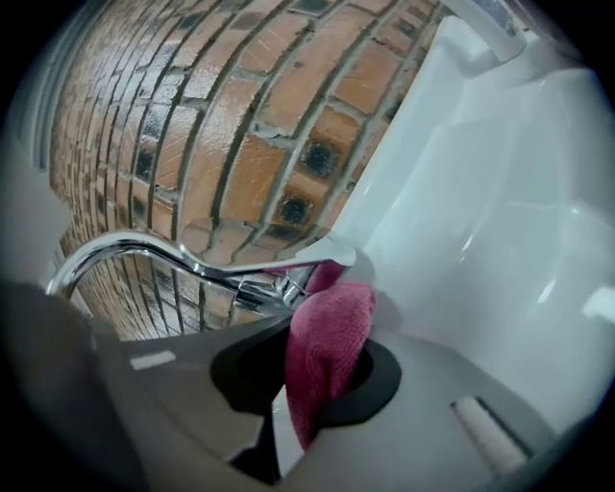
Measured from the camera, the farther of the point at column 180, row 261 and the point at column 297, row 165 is the point at column 297, row 165.
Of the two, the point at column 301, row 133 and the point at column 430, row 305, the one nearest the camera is the point at column 430, row 305.
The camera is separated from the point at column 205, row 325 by 25.5 centimeters.
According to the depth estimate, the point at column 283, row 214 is 16.5 centimeters from the camera.
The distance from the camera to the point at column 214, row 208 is 15.9 centimeters.
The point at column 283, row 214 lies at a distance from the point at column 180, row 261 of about 11.5 centimeters.
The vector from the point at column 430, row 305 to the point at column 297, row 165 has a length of 17.1 centimeters.
